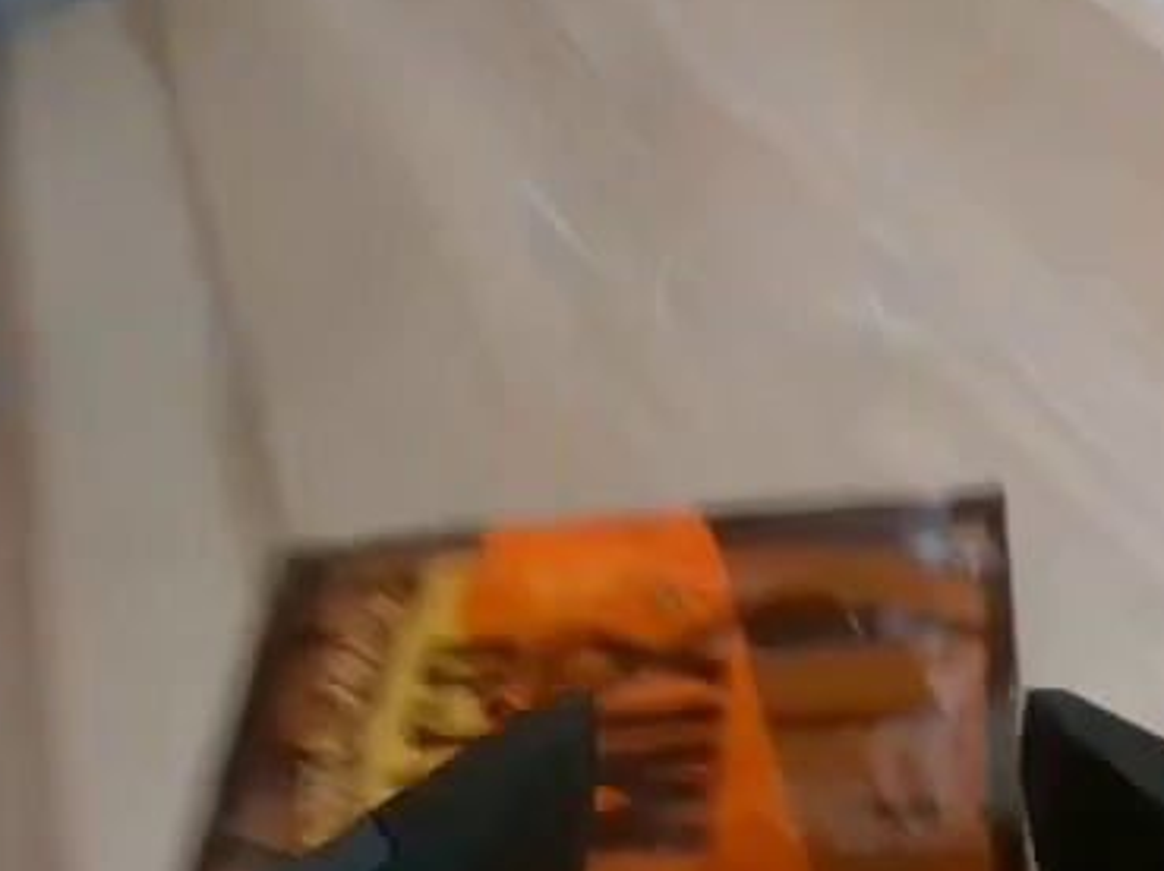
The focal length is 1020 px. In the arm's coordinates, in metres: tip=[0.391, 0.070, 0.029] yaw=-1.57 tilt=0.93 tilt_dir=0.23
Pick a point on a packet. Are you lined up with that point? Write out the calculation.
Packet: pixel (641, 765)
Spot straight below the gripper: (838, 766)
Gap right in the picture ≈ -0.025 m
Gap up in the picture ≈ 0.003 m
Picture right, in the arm's axes = (cos(yaw), sin(yaw)) = (cos(-1.57), sin(-1.57)) = (0.001, -1.000)
Picture up, in the arm's axes = (-sin(yaw), cos(yaw)) = (1.000, 0.001)
Move = gap right × picture right + gap up × picture up = -0.025 × (0.001, -1.000) + 0.003 × (1.000, 0.001) = (0.003, 0.025) m
New position = tip + move = (0.391, 0.070) + (0.003, 0.025) = (0.394, 0.095) m
Distance to move = √(0.003² + 0.025²) = 0.025 m
Lined up (within 0.02 m)? 0.025 ≥ 0.02, so no
